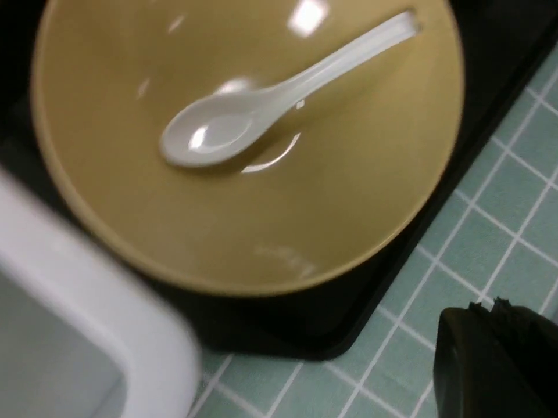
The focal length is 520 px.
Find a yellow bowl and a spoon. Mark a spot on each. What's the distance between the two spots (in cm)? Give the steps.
Yellow bowl: pixel (252, 227), depth ~ 31.3 cm
Spoon: pixel (221, 123), depth ~ 32.8 cm
Difference across the image ~ 6.8 cm
Depth difference = 32.8 - 31.3 = 1.5 cm
Total distance = sqrt(difference across the image**2 + depth difference**2) = sqrt(6.8**2 + 1.5**2) = 7.0 cm
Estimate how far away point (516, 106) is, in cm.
38.2
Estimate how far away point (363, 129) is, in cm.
32.2
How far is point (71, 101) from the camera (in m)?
0.278
